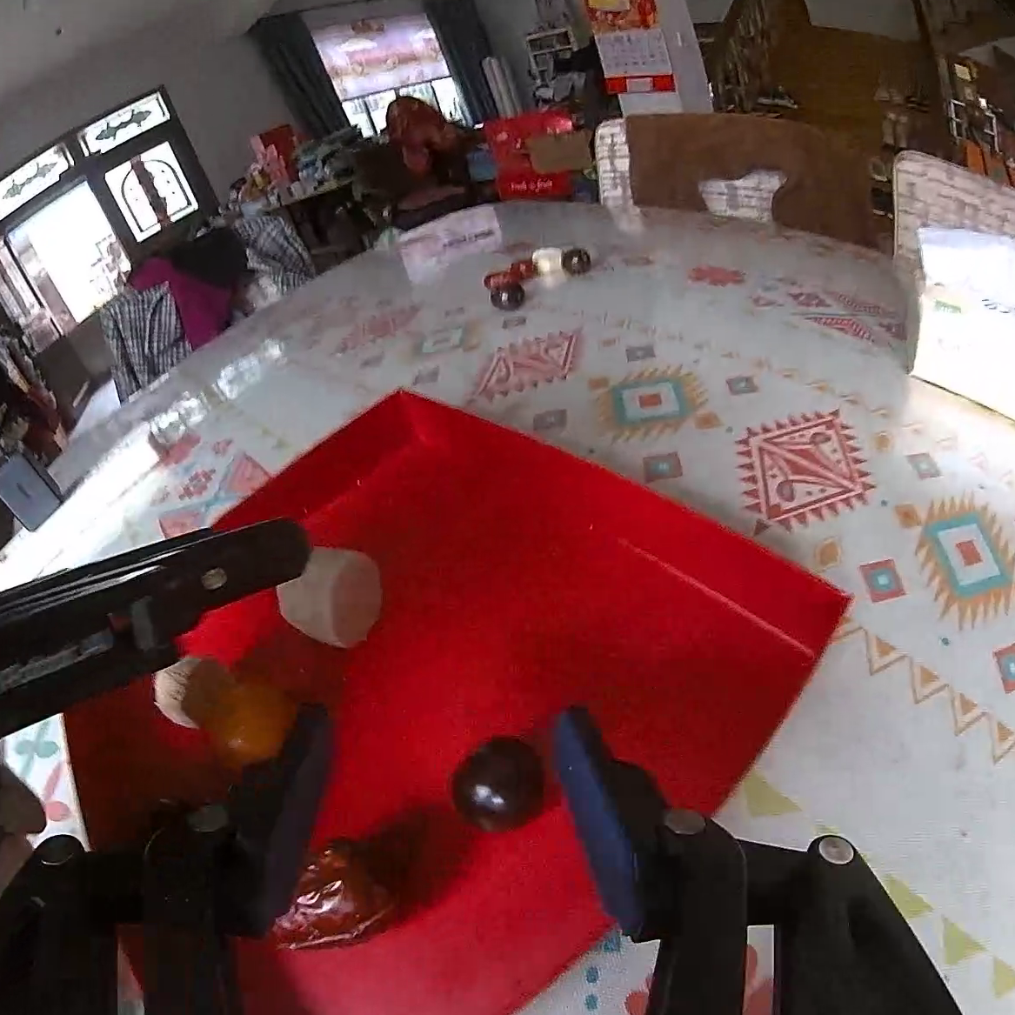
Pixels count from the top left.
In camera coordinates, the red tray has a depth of 17 cm.
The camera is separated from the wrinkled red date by 12 cm.
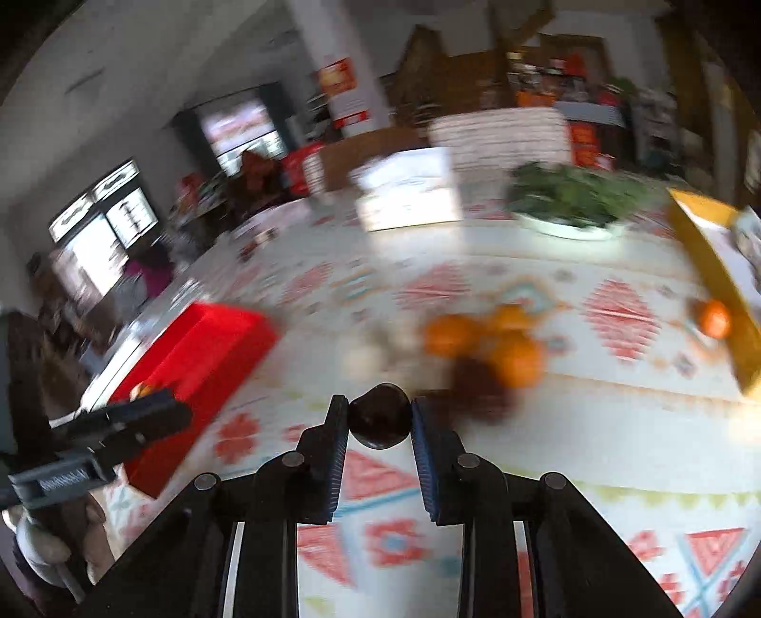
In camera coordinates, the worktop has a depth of 14 cm.
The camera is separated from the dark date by 11 cm.
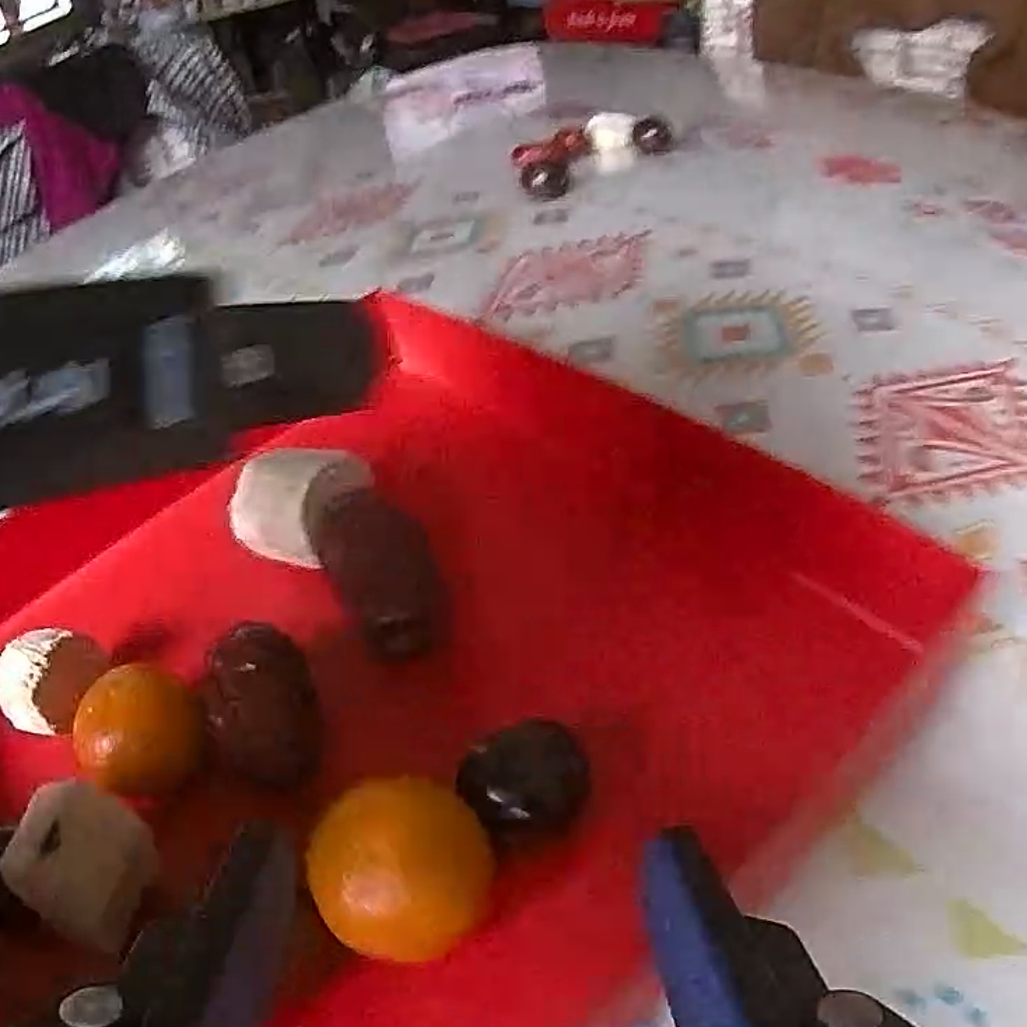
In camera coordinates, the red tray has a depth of 21 cm.
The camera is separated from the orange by 14 cm.
